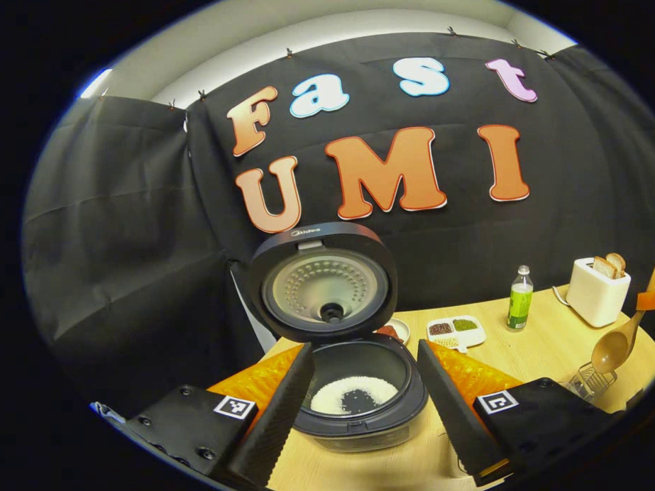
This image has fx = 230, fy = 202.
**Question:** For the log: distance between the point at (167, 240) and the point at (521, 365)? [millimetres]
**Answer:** 1201 millimeters.

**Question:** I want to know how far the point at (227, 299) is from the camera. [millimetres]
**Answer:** 1036 millimeters.

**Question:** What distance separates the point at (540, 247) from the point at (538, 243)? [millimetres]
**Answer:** 19 millimeters.

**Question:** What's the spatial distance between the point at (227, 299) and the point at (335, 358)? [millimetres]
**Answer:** 831 millimeters.

